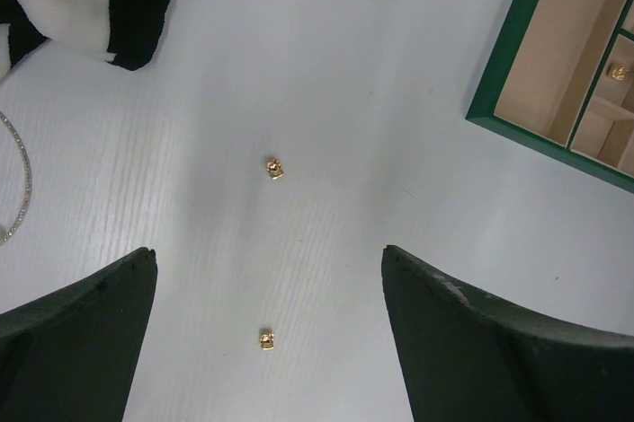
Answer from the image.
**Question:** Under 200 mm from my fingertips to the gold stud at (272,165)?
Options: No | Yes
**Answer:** Yes

